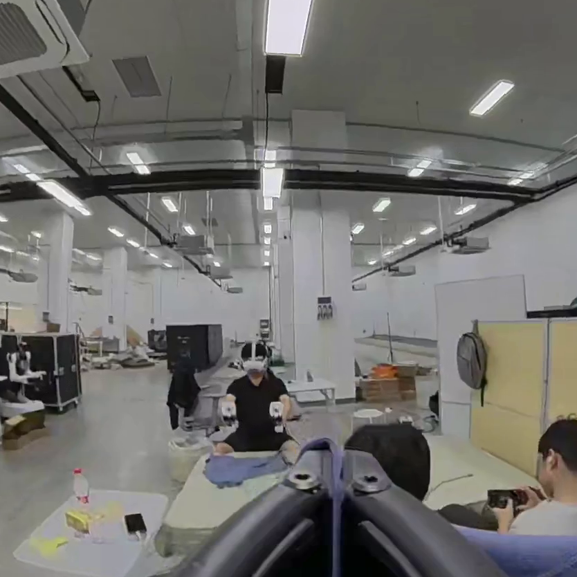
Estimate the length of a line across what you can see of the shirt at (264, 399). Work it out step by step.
True size ≈ 42.4 cm
Edges: (237, 409), (287, 391)
Size in pixels = √((287 − 237)² + (409 − 391)²) = 53 px
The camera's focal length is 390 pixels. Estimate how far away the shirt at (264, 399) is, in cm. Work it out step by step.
Distance from the camera = focal length × true size ÷ size in pixels = 390 × 42.4 ÷ 53 = 312.0 cm
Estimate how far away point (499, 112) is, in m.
6.566
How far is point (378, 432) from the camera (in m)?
0.904
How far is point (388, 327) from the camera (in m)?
7.403
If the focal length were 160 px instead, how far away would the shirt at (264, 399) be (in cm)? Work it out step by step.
Distance from the camera = focal length × true size ÷ size in pixels = 160 × 42.4 ÷ 53 = 128.0 cm
